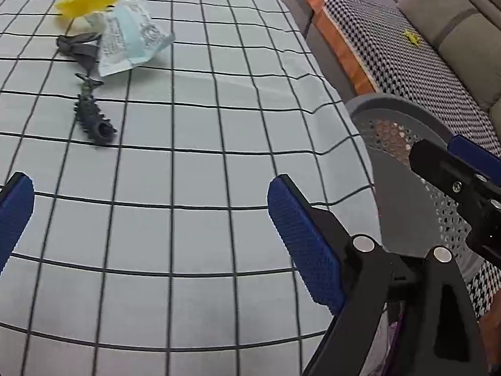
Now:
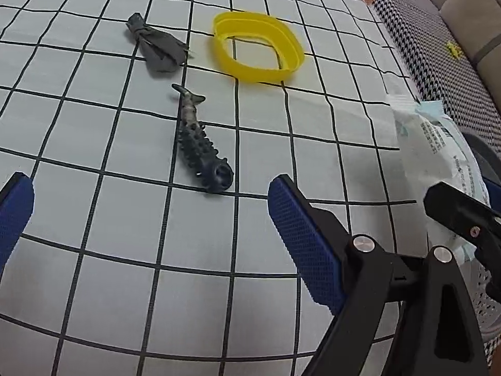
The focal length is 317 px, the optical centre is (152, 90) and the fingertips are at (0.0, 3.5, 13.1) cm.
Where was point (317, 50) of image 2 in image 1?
[217, 40]
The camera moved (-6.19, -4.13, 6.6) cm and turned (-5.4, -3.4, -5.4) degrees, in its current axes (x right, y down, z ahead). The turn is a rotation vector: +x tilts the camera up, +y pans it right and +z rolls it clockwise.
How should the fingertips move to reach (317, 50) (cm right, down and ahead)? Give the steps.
In image 1: (217, 40)
Lens distortion: too large to triangulate
Estimated depth ≈ 26.6 cm
Right of the camera ≈ 15.4 cm
Down from the camera ≈ -3.7 cm
Offset = (right, down, depth) - fingertips = (15.4, -3.7, 26.6) - (0.0, 3.5, 13.1) = (15.4, -7.2, 13.5) cm
If I closed now, would that point be between the fingertips? no
